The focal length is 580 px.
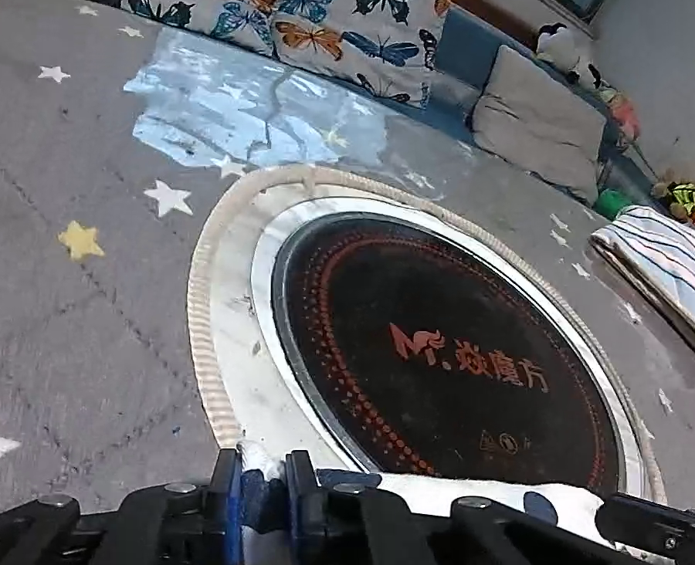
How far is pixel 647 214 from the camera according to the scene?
0.677 meters

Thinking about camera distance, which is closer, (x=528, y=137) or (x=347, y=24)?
(x=347, y=24)

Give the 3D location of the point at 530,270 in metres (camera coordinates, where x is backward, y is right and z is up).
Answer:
(-0.430, 0.142, 0.011)

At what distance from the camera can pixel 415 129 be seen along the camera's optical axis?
55.5 centimetres

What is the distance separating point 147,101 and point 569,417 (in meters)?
0.321

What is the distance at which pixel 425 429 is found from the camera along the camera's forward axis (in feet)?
0.803

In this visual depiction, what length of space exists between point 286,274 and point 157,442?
12.3 cm

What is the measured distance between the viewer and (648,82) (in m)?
2.375

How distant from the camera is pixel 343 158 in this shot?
40.8 centimetres

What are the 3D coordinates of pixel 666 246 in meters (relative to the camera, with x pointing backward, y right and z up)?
(-0.607, 0.381, 0.048)

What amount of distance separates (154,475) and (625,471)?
0.272m

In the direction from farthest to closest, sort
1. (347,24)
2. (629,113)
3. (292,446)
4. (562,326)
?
(629,113) → (347,24) → (562,326) → (292,446)

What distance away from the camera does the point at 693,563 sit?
0.578ft

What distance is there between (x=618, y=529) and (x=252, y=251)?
0.215 meters

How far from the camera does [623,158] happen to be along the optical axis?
7.342ft

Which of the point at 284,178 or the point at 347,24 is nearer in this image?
the point at 284,178

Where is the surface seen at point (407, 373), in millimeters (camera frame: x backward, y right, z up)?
(-267, 28, -42)

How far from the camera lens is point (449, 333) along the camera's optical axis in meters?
0.311

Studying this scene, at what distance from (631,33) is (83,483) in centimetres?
314.5

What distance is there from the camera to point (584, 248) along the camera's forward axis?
0.554 metres

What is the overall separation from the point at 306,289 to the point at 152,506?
0.187 meters

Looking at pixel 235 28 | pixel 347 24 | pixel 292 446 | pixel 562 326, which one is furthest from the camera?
pixel 347 24

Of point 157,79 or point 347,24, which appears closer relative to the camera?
point 157,79
